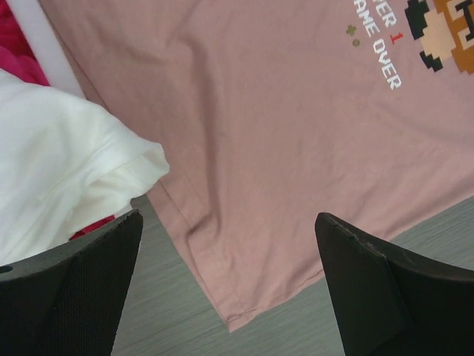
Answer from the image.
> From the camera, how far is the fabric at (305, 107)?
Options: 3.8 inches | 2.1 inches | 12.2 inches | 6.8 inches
12.2 inches
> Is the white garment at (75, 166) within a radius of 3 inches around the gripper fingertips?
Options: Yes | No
No
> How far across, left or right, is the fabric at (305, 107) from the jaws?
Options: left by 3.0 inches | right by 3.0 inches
right by 3.0 inches
